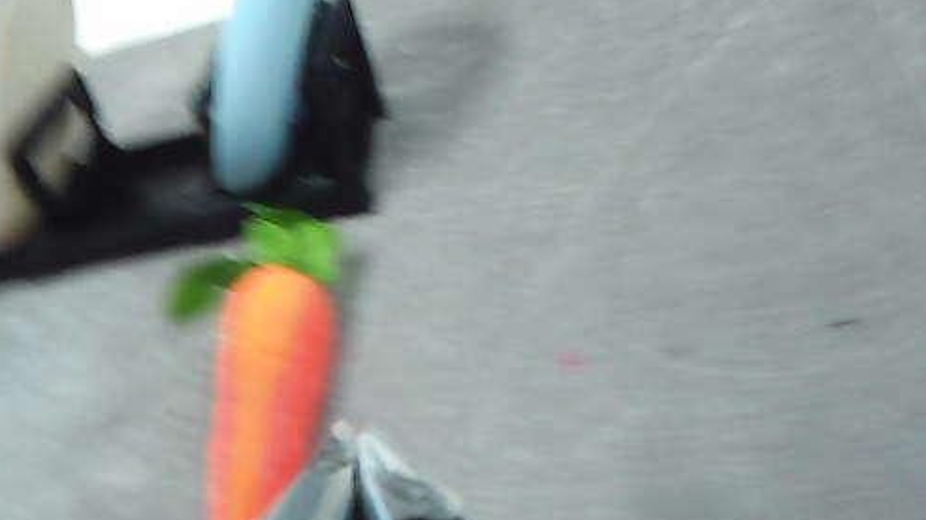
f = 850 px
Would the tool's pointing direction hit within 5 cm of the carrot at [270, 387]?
no
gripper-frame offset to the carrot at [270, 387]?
left 3.1 cm, down 7.0 cm, forward 15.5 cm
